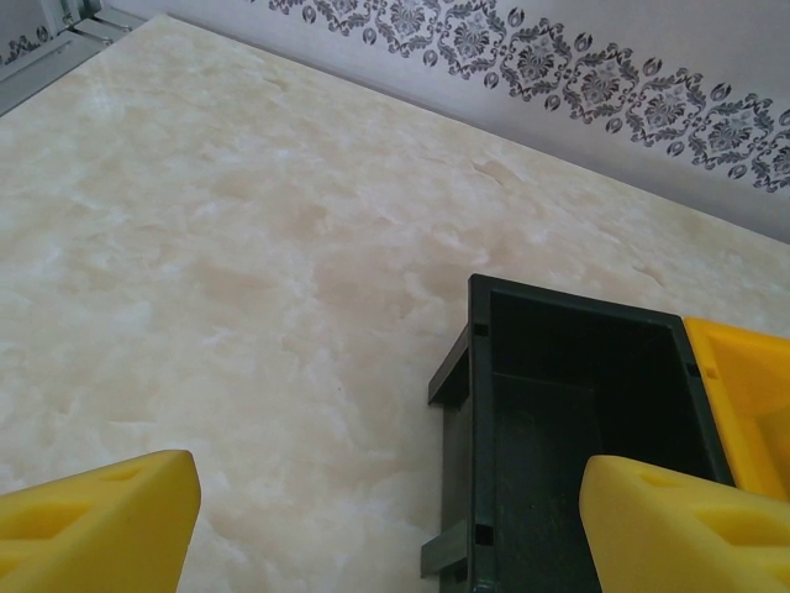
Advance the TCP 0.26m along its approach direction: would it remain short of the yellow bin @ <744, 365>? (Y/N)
N
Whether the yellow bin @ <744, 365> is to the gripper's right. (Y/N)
Y
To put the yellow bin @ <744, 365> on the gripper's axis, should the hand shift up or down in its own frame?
You'd move down.
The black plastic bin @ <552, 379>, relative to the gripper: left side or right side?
Should be right.
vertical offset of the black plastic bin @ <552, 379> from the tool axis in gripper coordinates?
It's 0.104m down.
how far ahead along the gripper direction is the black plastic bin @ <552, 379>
Estimated 0.180m.
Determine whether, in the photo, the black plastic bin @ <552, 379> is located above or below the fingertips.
In the photo, the black plastic bin @ <552, 379> is above the fingertips.
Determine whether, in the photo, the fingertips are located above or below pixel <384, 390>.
The fingertips appear below pixel <384, 390> in the photo.
